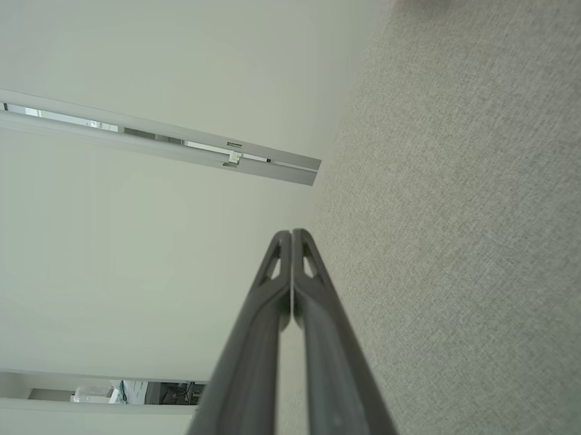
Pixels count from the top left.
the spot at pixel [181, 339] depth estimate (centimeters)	112.8
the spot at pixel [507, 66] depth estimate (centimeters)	17.9
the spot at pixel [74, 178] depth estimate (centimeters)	74.4
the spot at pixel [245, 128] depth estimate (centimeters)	73.2
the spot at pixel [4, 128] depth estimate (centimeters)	65.5
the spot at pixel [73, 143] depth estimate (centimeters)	69.7
